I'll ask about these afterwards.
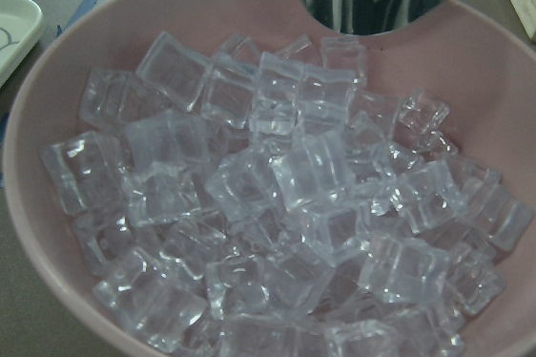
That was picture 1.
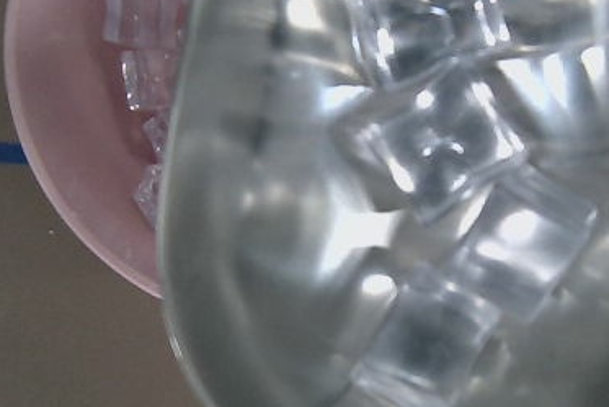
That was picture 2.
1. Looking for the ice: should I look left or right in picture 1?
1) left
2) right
1
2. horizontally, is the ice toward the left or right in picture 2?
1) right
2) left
1
